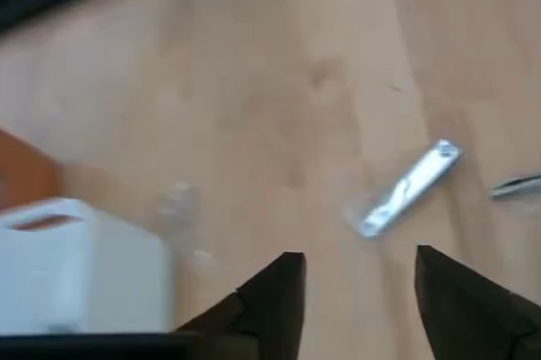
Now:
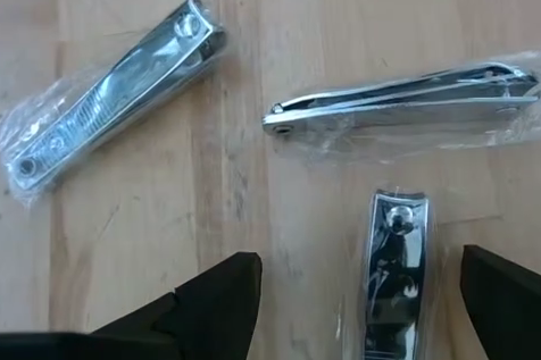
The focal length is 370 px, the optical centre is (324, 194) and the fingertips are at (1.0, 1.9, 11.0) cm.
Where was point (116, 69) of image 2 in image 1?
[405, 177]
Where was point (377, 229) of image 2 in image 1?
out of view
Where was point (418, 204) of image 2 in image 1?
out of view
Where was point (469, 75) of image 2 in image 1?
out of view
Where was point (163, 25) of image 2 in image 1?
[428, 152]
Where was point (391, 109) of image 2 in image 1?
out of view
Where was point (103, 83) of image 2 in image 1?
[400, 183]
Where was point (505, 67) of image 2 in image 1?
out of view
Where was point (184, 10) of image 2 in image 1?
[439, 144]
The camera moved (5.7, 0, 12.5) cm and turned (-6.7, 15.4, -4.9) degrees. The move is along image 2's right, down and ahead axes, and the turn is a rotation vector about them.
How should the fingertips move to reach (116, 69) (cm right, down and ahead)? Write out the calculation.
In image 1: (405, 177)
Lens distortion: small
With the camera's turn undone = (405, 177) rotated by (6.7, -15.4, 4.9) degrees = (308, 137)
Parallax in x = 308 - 116 = 192 px
Pixels from centre = 308 - 324 = -16 px
Depth = (focal length * move right - pixels from centre * move ahead) / parallax = (370 * 5.7 - (-16) * 12.5) / 192 = (2109 - (-200)) / 192 = 2309 / 192 = 12.0 cm
Right of the camera = (x - centre x) * depth / focal length = (116 - 324) * 12.0 / 370 = -6.7 cm
Down from the camera = (y - centre y) * depth / focal length = (69 - 194) * 12.0 / 370 = -4.1 cm
Offset = (right, down, depth) - fingertips = (-6.7, -4.1, 12.0) - (1.0, 1.9, 11.0) = (-7.7, -6.0, 1.0) cm
Would the fingertips close on that exact spot? no
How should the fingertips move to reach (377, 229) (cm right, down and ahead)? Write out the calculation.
In image 1: out of view, so can't triangulate
Depth by eye: about 10.5 cm
Right of the camera = (x - centre x) * depth / focal length = (377 - 324) * 10.5 / 370 = 1.5 cm
Down from the camera = (y - centre y) * depth / focal length = (229 - 194) * 10.5 / 370 = 1.0 cm
Offset = (right, down, depth) - fingertips = (1.5, 1.0, 10.5) - (1.0, 1.9, 11.0) = (0.5, -0.9, -0.5) cm
Would the fingertips close on that exact spot? maybe
